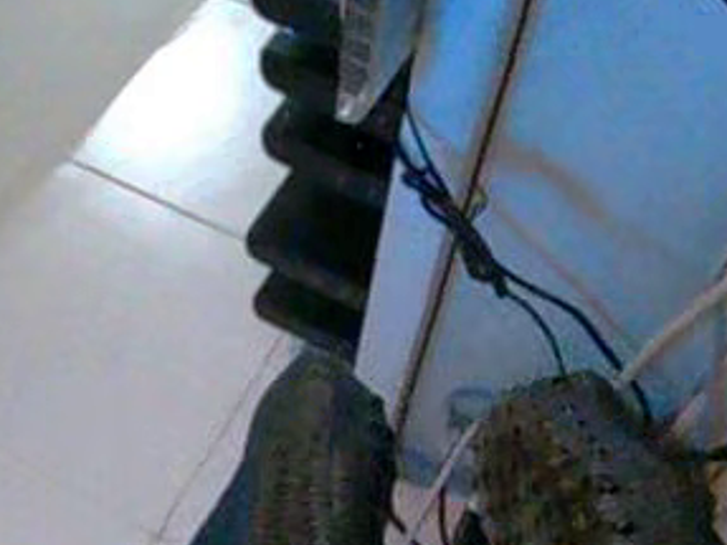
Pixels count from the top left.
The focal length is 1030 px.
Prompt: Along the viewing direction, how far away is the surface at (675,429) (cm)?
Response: 56.8 cm

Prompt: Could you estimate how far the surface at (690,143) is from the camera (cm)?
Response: 43.8 cm

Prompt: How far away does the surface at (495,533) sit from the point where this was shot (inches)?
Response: 3.4 in

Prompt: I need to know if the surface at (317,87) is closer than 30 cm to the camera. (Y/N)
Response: N

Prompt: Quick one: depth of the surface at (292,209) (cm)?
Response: 72.0 cm

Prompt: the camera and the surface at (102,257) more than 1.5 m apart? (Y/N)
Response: N

